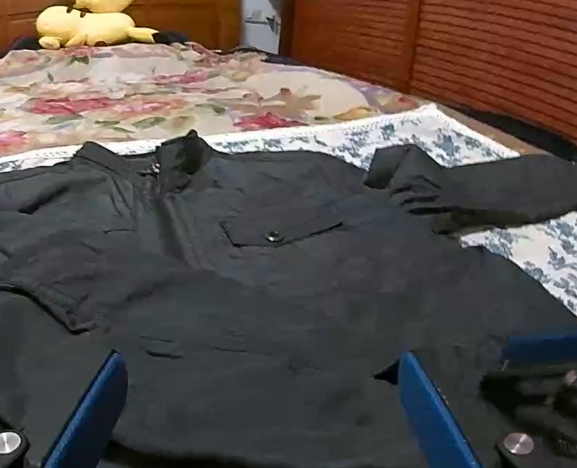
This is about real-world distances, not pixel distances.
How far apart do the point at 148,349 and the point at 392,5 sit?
4.054ft

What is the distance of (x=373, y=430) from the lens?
187 mm

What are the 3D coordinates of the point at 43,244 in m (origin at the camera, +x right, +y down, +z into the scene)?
(-0.192, 0.007, 0.303)

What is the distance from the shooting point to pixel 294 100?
93.3cm

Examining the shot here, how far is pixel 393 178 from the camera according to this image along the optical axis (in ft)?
1.483

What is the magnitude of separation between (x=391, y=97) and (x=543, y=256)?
534 millimetres

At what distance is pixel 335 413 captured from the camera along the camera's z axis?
19.7 cm

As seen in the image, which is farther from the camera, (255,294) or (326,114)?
(326,114)

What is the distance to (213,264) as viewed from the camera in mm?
334

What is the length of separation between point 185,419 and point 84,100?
0.937 metres

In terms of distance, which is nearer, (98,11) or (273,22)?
(98,11)

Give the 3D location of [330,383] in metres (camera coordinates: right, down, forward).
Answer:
(0.022, 0.077, 0.216)

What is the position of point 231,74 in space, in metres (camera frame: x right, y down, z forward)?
(-0.164, -0.471, 1.216)

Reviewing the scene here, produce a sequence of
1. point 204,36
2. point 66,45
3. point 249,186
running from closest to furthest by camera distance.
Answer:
point 249,186 < point 66,45 < point 204,36

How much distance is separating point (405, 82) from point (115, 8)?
44.05 inches

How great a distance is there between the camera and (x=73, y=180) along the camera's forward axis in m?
0.427

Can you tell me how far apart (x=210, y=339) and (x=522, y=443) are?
203 mm

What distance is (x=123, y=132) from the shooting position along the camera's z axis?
0.656 metres

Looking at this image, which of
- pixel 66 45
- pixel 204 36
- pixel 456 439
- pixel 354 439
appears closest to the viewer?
pixel 456 439

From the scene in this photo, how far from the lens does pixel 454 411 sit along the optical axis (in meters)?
0.082

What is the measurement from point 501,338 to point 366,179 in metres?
0.280

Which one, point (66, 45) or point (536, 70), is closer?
point (536, 70)

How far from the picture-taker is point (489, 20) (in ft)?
2.861
